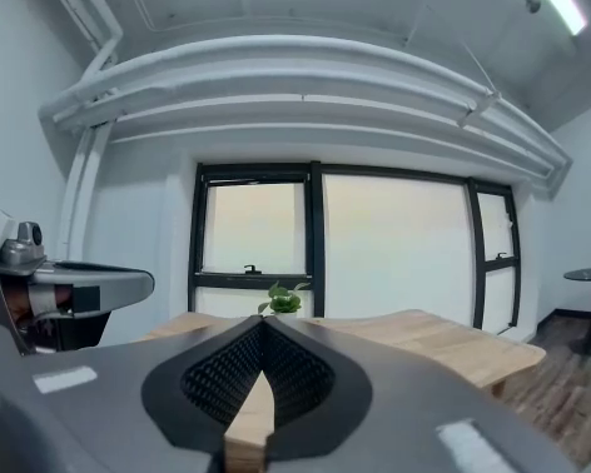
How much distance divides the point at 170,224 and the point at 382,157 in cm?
149.0

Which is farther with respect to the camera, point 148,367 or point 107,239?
point 107,239

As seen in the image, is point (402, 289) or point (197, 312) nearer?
point (197, 312)

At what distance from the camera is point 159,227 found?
3.201 feet

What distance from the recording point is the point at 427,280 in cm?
143.0

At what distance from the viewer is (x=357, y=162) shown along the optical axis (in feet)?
4.494

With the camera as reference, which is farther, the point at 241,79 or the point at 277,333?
the point at 241,79

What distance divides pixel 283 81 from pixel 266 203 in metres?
0.810

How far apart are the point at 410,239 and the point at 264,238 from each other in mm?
1150

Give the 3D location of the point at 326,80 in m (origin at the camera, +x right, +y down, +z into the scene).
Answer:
(0.190, -0.827, 0.845)

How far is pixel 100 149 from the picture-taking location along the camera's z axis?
806 millimetres

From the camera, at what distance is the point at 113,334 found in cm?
86.5

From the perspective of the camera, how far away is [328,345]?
0.078m

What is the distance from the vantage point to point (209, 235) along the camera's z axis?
132.4 cm

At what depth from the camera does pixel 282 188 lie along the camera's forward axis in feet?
4.595

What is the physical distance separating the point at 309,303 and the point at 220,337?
4.240 ft

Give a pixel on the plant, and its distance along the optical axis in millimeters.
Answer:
(283,299), 793 millimeters

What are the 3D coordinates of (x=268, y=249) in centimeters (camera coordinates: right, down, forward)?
(-19.2, 9.6, 135.3)
